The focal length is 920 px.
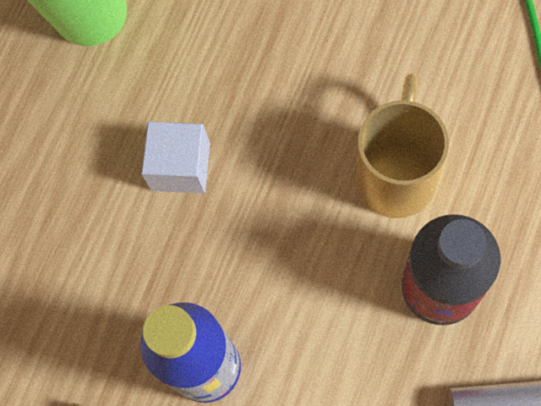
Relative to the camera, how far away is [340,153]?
2.486 ft

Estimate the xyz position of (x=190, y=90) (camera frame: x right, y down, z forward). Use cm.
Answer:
(-6.8, -9.6, 78.4)

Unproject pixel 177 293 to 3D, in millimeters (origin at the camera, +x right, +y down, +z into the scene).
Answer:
(-74, 72, 732)

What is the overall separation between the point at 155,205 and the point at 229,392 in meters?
0.164

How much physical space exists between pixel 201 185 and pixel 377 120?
150mm

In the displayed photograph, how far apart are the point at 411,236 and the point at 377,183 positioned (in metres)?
0.078

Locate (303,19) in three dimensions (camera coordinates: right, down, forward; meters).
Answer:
(0.029, -0.158, 0.797)

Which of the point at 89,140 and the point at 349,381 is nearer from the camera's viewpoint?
the point at 349,381

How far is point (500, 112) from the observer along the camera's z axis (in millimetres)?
759

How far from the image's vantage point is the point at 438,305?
2.116ft

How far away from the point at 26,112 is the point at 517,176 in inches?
16.26

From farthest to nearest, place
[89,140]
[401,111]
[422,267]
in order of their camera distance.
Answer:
1. [89,140]
2. [401,111]
3. [422,267]

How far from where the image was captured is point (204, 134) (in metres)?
0.735

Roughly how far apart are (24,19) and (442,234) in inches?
17.11

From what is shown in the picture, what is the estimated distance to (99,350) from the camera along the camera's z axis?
0.722 m

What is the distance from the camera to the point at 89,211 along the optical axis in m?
0.758

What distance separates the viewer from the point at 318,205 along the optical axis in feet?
2.446

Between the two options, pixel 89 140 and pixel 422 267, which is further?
pixel 89 140

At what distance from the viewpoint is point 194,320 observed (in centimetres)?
57.9

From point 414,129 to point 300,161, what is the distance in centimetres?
10.0

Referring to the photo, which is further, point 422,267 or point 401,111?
point 401,111

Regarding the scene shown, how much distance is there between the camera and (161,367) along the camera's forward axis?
0.581 m

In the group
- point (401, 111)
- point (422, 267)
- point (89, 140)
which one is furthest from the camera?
point (89, 140)
